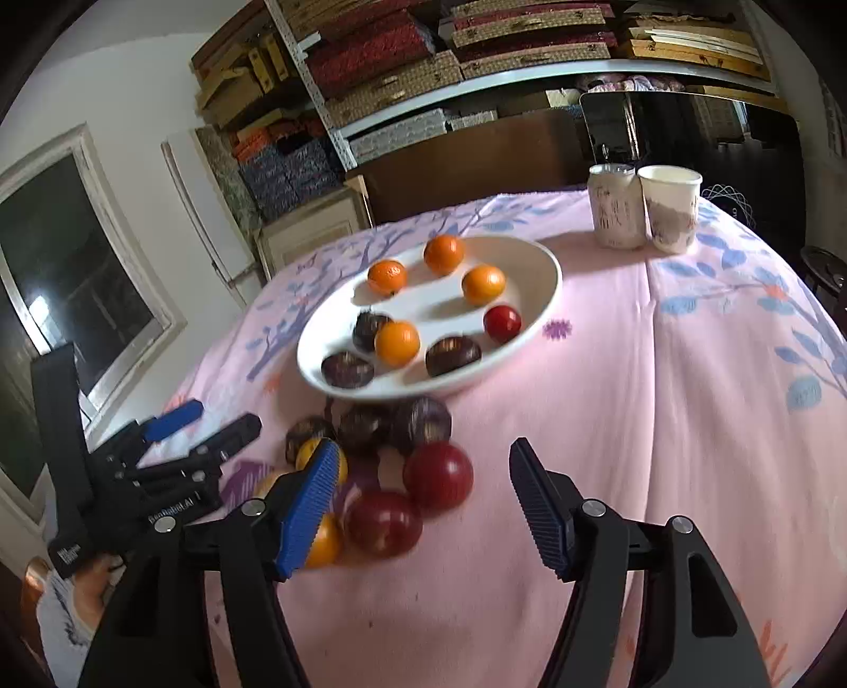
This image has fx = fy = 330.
(1) Is a small rightward camera yaw a good way to centre the paper cup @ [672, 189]?
Solution: Yes.
(2) If the wrist camera were rolled a full turn about its viewing axis before the shot, which side of the paper cup would the small orange @ [398, 342] appear on, left or right?
Solution: Left.
(3) Suppose the image is mirrored top-to-bottom; is the small orange @ [398, 342] then positioned lower in it than the paper cup?
Solution: No.
